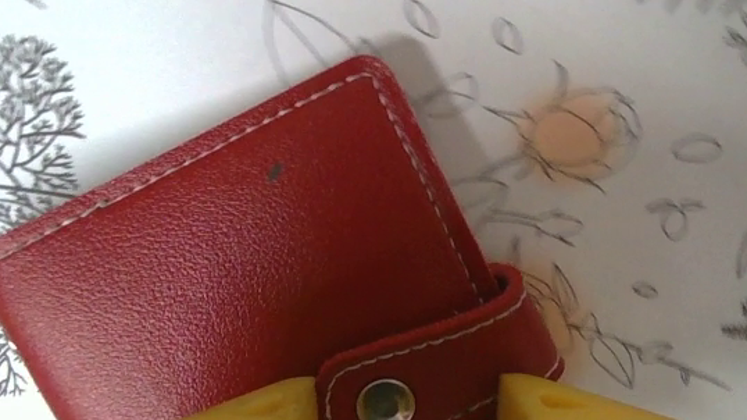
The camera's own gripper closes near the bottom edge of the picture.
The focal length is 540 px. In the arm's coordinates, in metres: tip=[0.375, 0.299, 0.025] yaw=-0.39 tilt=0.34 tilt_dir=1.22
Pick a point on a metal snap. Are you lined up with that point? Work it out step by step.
Metal snap: at (386, 402)
Going straight down, the gripper lands at: (410, 401)
Offset right in the image ~ -0.004 m
Offset up in the image ~ 0.003 m
Image right, in the arm's axes = (cos(yaw), sin(yaw)) = (cos(-0.39), sin(-0.39)) = (0.925, -0.380)
Image up, in the arm's axes = (-sin(yaw), cos(yaw)) = (0.380, 0.925)
Move = offset right * image right + offset up * image up = -0.004 * (0.925, -0.380) + 0.003 * (0.380, 0.925) = (-0.003, 0.004) m
New position = tip + move = (0.375, 0.299) + (-0.003, 0.004) = (0.372, 0.303) m
Distance to move = sqrt((-0.003)**2 + 0.004**2) = 0.005 m
Lined up (within 0.02 m)? 0.005 < 0.02, so yes
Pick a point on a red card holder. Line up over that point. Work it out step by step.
Red card holder: at (293, 244)
Going straight down, the gripper lands at: (410, 401)
Offset right in the image ~ -0.019 m
Offset up in the image ~ 0.028 m
Image right, in the arm's axes = (cos(yaw), sin(yaw)) = (cos(-0.39), sin(-0.39)) = (0.925, -0.380)
Image up, in the arm's axes = (-sin(yaw), cos(yaw)) = (0.380, 0.925)
Move = offset right * image right + offset up * image up = -0.019 * (0.925, -0.380) + 0.028 * (0.380, 0.925) = (-0.007, 0.033) m
New position = tip + move = (0.375, 0.299) + (-0.007, 0.033) = (0.368, 0.332) m
Distance to move = sqrt((-0.007)**2 + 0.033**2) = 0.034 m
Lined up before the move (within 0.02 m)? 0.034 >= 0.02, so no
